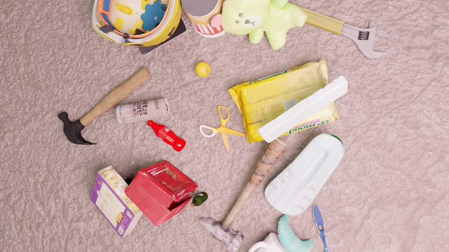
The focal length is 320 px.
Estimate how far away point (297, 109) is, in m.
0.663
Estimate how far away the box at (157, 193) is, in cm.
81.3
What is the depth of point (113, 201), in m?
0.814
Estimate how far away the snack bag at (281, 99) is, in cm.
79.1
